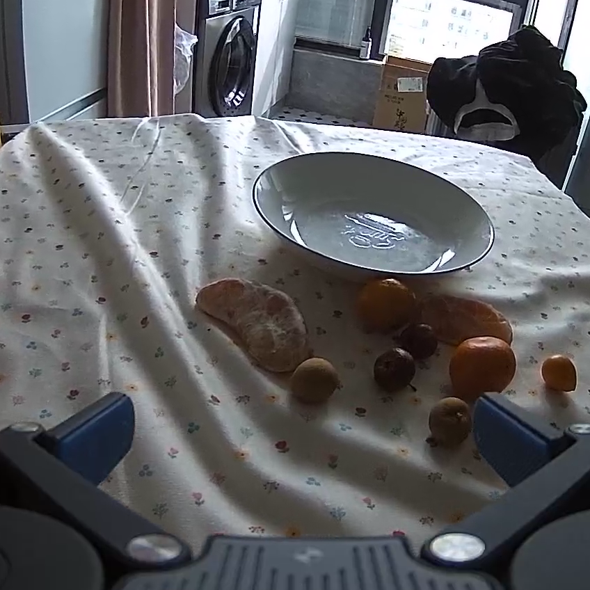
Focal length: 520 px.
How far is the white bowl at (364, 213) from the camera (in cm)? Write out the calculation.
True span ≈ 20.7 cm
Edges: (253, 196), (493, 235)
Apparent span = √((493 - 253)² + (235 - 196)²) = 243 px
Depth = focal length × true span / apparent span = 520 × 20.7 / 243 = 44.3 cm
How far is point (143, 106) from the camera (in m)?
1.342
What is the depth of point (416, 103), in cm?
251.8
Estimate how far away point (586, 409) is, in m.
0.319
